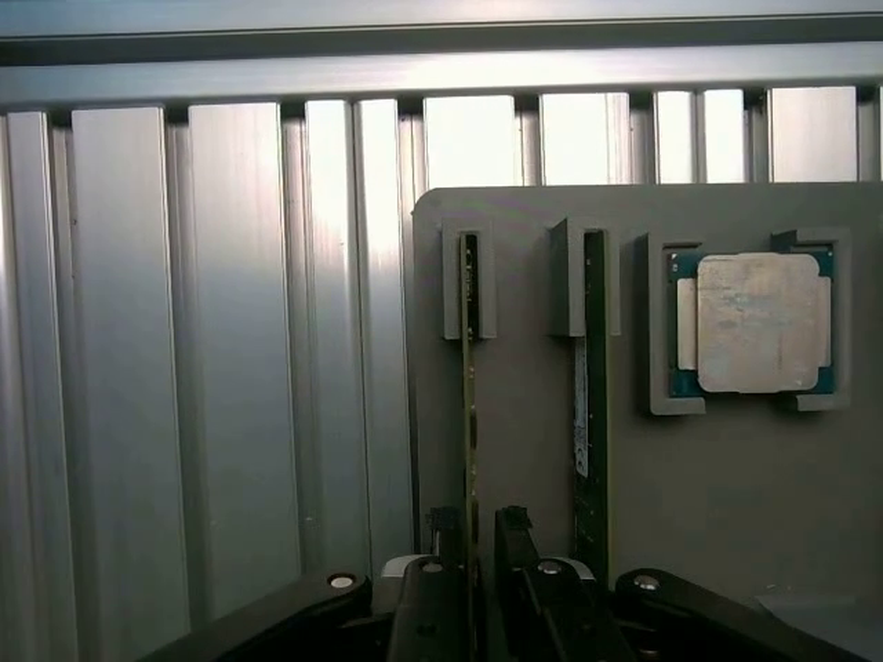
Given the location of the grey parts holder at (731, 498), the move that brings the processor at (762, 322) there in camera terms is 0.001 metres to the left, 0.059 metres down and 0.015 metres forward.
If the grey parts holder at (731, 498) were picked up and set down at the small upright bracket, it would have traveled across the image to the left.
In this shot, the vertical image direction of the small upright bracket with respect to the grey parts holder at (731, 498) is up.
